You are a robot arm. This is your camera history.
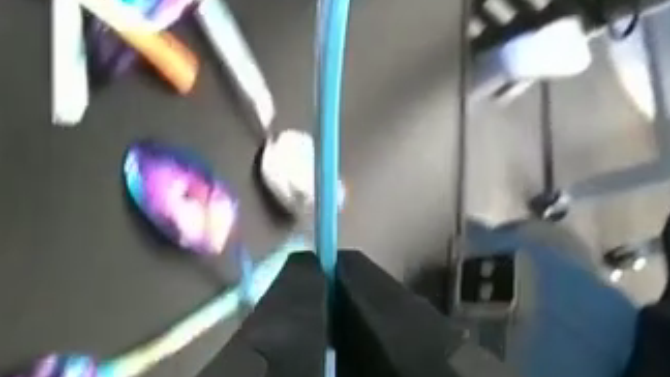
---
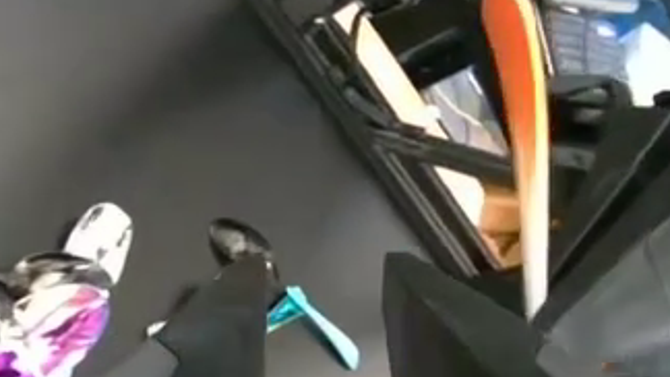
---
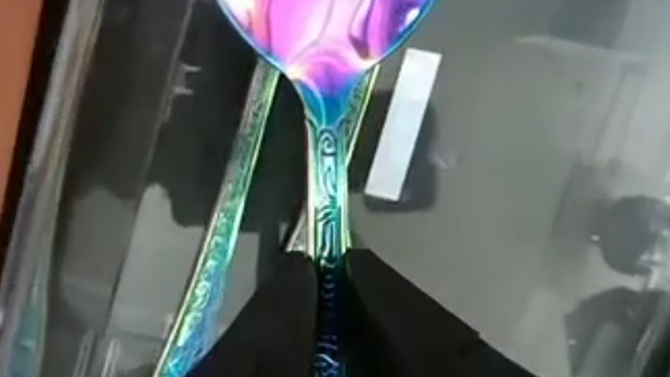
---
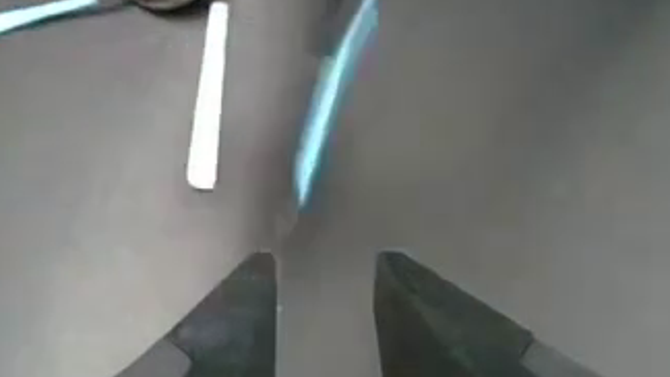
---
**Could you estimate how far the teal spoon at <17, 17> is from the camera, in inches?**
14.1

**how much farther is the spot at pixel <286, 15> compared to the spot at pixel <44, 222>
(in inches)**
2.6

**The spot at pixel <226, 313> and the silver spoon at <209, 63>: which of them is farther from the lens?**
silver spoon at <209, 63>

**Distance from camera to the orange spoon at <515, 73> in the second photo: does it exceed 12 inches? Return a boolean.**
false

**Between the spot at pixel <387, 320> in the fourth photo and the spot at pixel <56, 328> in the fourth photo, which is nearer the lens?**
spot at pixel <387, 320> in the fourth photo

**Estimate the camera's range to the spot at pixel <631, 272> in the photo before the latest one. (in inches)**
7.9

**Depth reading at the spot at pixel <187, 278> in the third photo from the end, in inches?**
17.0

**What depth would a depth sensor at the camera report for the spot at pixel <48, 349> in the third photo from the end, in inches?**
12.6

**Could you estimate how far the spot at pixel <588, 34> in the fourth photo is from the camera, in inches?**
16.1

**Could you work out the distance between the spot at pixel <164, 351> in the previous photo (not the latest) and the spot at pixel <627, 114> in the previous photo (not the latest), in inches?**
5.6

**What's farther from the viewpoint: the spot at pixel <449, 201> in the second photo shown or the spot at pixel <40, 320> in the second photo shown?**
spot at pixel <449, 201> in the second photo shown

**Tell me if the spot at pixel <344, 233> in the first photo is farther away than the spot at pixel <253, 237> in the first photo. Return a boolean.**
true

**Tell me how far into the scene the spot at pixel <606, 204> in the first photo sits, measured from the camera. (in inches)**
100.1

